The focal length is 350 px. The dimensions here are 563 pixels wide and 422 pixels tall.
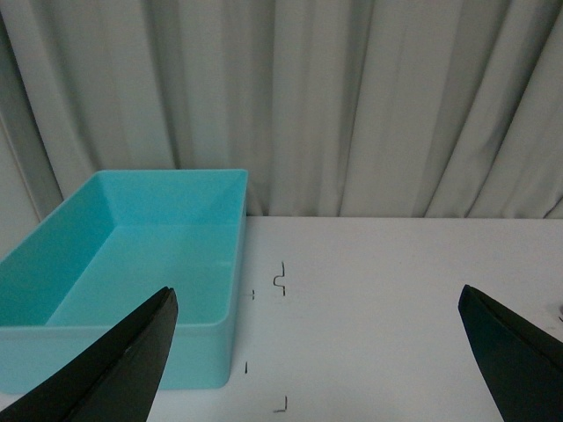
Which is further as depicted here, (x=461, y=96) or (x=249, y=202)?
(x=249, y=202)

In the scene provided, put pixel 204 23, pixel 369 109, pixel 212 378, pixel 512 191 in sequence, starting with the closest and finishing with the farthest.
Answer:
pixel 212 378 → pixel 204 23 → pixel 369 109 → pixel 512 191

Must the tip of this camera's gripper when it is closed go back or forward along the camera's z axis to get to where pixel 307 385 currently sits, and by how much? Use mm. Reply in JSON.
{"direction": "forward", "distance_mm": 255}

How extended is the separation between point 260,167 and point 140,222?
20.5 centimetres

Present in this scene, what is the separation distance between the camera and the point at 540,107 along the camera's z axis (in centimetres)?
47.4

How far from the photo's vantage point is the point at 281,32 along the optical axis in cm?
41.8

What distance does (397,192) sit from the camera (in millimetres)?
549

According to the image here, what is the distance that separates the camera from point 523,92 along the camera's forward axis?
476mm

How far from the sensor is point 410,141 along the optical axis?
497 millimetres

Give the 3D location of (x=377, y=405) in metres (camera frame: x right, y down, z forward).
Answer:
(0.094, 0.185, 0.340)

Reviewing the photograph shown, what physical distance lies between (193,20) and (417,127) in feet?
1.051

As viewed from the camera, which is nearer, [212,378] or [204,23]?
[212,378]

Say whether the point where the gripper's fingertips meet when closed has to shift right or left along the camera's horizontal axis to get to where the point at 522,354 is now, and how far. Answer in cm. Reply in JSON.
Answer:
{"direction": "right", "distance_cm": 4.5}

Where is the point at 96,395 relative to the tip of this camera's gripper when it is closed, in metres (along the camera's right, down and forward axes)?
(-0.043, 0.012, -0.037)

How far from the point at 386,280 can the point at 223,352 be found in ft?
0.893

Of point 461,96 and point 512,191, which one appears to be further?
point 512,191

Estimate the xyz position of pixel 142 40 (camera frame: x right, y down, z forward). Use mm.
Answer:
(-171, -215, 428)

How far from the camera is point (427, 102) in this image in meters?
0.463

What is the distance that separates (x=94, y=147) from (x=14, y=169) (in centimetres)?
12.3

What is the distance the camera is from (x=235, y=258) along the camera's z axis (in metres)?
0.346

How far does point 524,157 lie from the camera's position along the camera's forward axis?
0.519m

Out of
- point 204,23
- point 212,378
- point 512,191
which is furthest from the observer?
point 512,191

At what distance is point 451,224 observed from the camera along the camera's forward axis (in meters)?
0.618

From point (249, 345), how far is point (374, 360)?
139mm

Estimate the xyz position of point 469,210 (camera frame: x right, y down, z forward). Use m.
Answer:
(0.311, -0.009, 0.577)

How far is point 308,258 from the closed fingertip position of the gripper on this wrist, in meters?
0.432

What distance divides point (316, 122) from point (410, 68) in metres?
0.136
